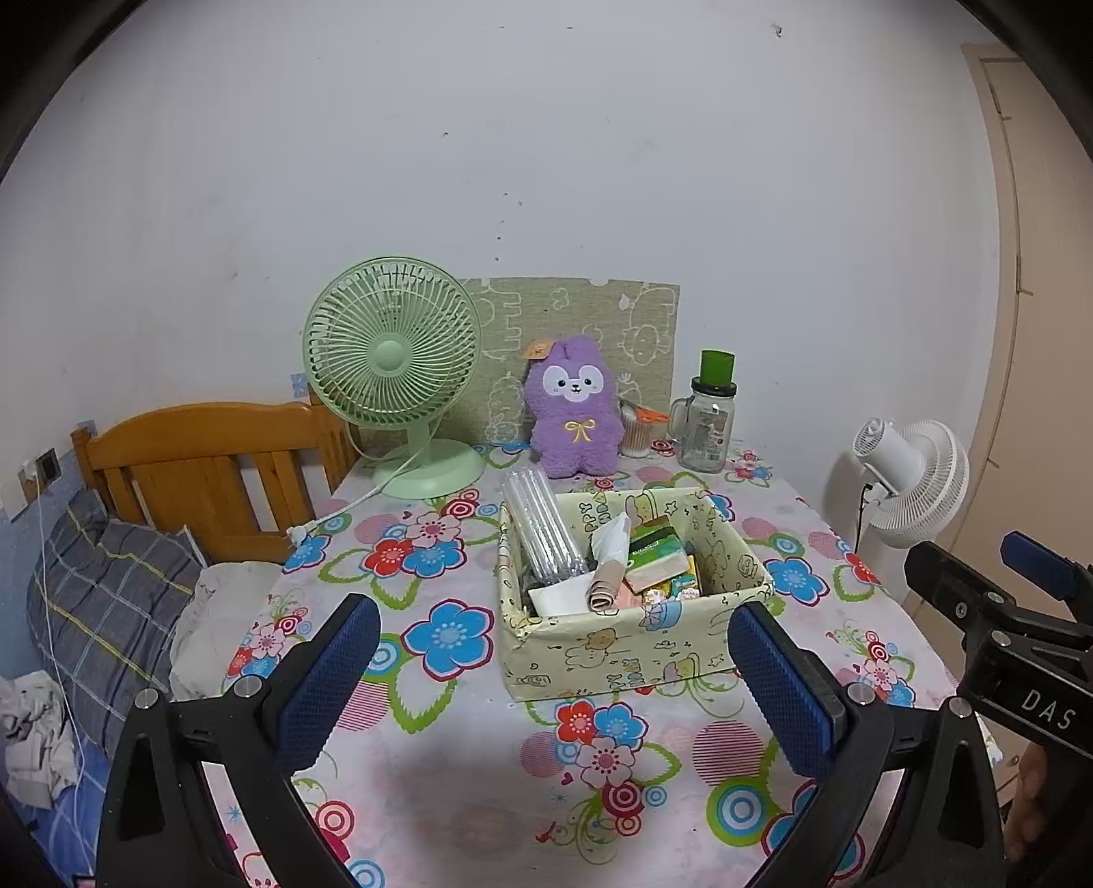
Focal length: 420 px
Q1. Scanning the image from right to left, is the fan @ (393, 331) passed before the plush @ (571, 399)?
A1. No

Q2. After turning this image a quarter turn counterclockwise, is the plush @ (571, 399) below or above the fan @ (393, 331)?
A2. Above

